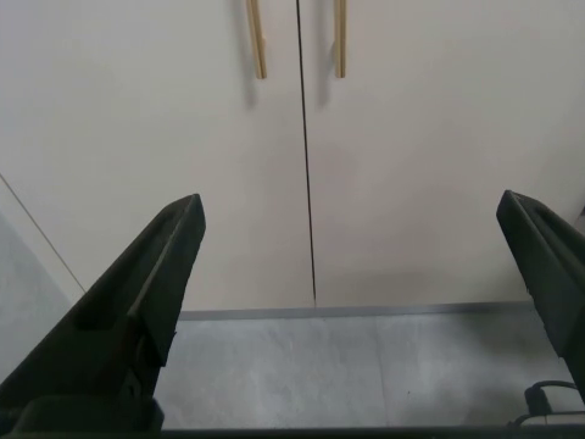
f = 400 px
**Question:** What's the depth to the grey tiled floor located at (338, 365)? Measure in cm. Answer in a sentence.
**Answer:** In this image, the depth of the grey tiled floor located at (338, 365) is roughly 70 cm.

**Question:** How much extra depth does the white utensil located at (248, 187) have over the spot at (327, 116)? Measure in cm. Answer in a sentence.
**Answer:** I can't answer that: there isn't a white utensil in the photo.

